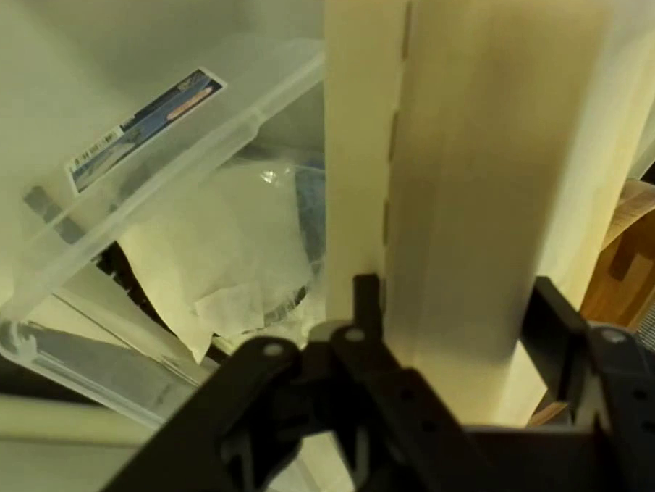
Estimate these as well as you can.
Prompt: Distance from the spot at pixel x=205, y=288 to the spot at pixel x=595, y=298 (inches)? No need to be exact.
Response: Roughly 18 in.

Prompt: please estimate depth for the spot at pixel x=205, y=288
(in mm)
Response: Roughly 388 mm.

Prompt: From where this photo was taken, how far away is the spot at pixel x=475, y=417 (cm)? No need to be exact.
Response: Roughly 17 cm.

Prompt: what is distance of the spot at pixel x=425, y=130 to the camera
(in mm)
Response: Roughly 126 mm.

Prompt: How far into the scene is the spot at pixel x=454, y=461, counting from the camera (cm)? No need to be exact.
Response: Roughly 8 cm.

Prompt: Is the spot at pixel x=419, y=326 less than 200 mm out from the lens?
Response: Yes.

